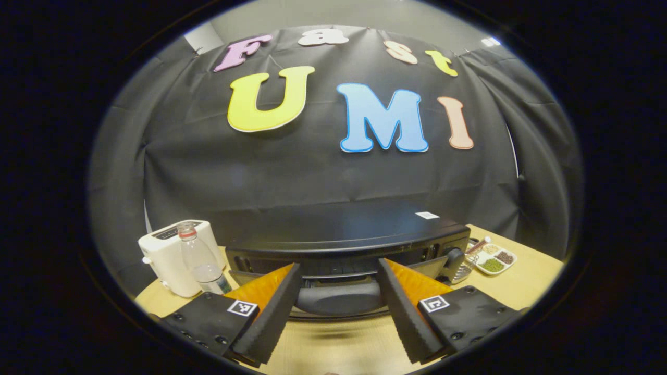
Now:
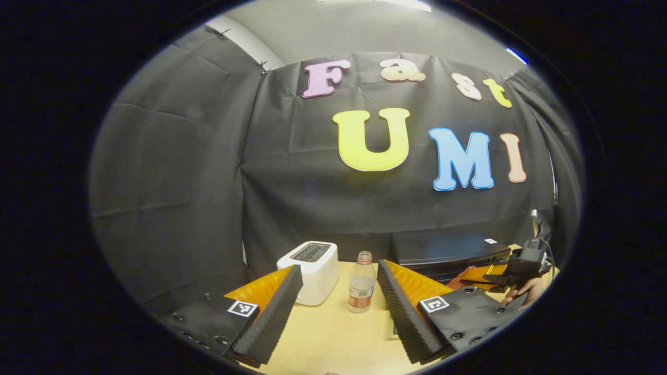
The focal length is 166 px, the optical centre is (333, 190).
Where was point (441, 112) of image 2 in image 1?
[358, 70]
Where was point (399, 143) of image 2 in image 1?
[295, 99]
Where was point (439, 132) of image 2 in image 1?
[350, 87]
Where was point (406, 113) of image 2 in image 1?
[310, 70]
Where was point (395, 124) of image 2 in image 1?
[294, 81]
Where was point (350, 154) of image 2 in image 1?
[237, 116]
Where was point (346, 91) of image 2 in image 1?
[256, 60]
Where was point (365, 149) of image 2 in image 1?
[254, 108]
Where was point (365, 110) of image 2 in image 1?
[266, 72]
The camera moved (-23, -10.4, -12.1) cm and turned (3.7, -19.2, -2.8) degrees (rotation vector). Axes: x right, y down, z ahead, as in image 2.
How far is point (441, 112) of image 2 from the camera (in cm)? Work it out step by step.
Same point in image 1: (358, 70)
Lens distortion: too large to triangulate
Depth by eye ≈ 61.9 cm
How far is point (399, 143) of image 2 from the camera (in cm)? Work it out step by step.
Same point in image 1: (295, 99)
Lens distortion: too large to triangulate
Depth by eye ≈ 66.0 cm
